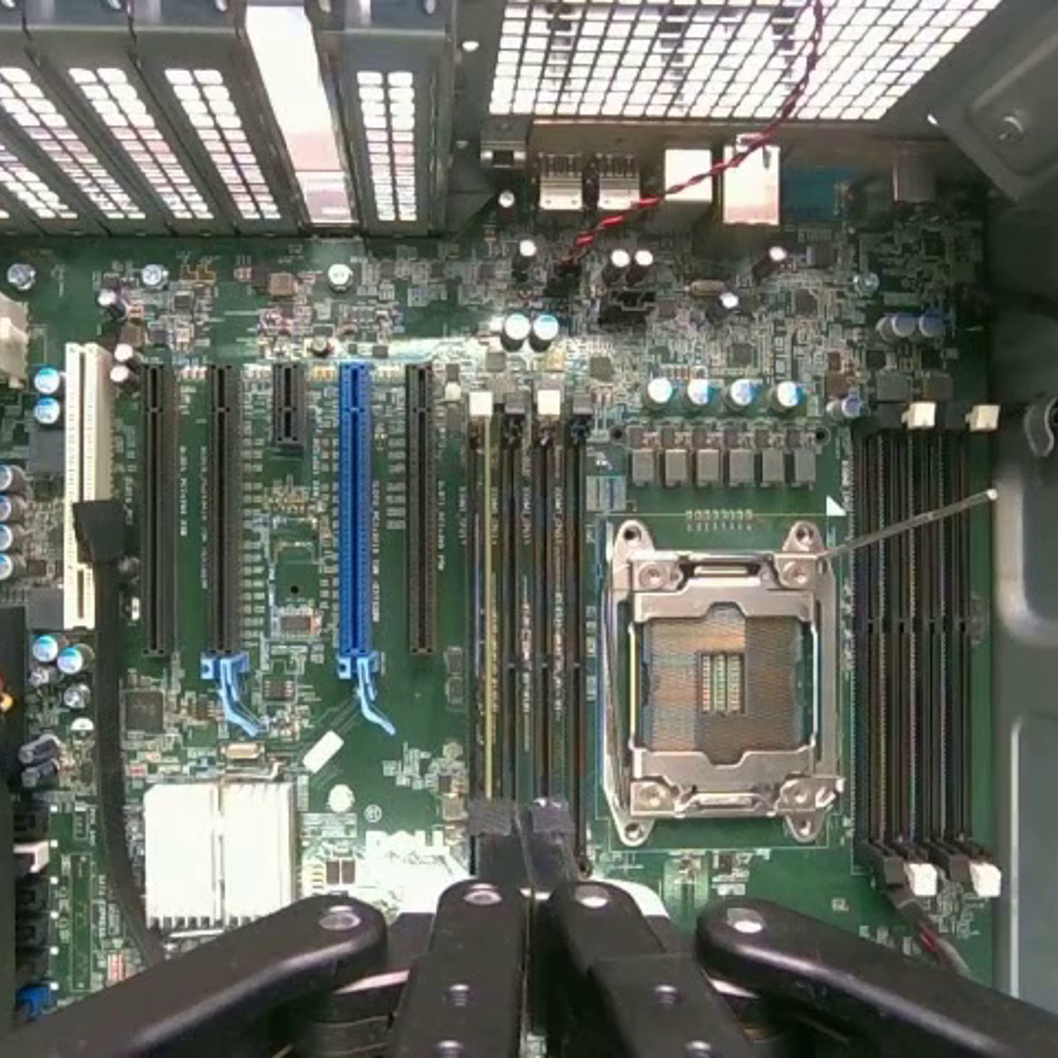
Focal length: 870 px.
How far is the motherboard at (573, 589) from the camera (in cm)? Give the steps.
True span ≈ 31.3 cm
Edge pixels: (17, 603), (989, 580)
Apparent span = sqrt((989 - 17)^2 + (603 - 580)^2) = 972 px
Depth = focal length * true span / apparent span = 870 * 31.3 / 972 = 28.0 cm
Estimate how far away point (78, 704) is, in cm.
26.9
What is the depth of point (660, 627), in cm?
27.5
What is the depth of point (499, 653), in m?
0.27
